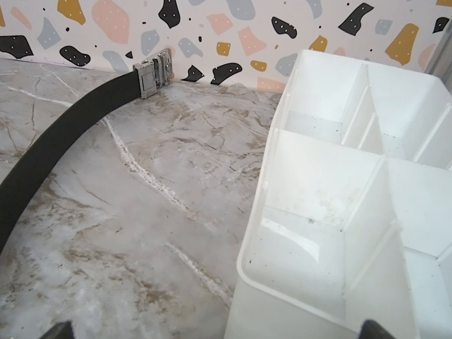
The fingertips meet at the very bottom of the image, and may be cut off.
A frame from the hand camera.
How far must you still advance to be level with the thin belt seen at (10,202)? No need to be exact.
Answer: 12 cm in the pointing direction.
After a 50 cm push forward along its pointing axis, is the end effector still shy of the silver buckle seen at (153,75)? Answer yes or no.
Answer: No.
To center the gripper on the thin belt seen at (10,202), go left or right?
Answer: Left for the thin belt seen at (10,202).
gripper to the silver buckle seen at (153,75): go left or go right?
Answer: left
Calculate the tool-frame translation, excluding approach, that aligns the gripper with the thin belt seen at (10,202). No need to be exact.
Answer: Go 16 cm left and 3 cm down.
